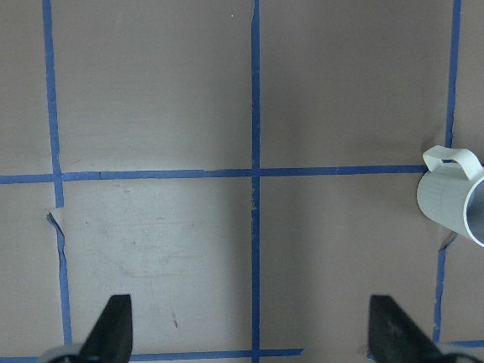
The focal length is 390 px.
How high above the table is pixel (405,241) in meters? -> 0.000 meters
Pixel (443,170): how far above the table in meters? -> 0.032 meters
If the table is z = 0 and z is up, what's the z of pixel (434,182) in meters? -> 0.033 meters
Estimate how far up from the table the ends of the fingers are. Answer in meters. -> 0.318 meters
